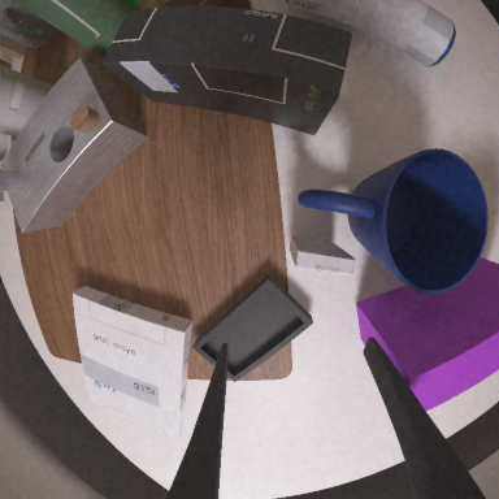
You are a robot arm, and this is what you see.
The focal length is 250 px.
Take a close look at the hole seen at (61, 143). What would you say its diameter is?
3 cm

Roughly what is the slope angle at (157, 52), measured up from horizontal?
0 deg

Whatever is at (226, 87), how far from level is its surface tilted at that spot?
90 deg

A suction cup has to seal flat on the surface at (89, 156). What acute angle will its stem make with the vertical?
89 deg

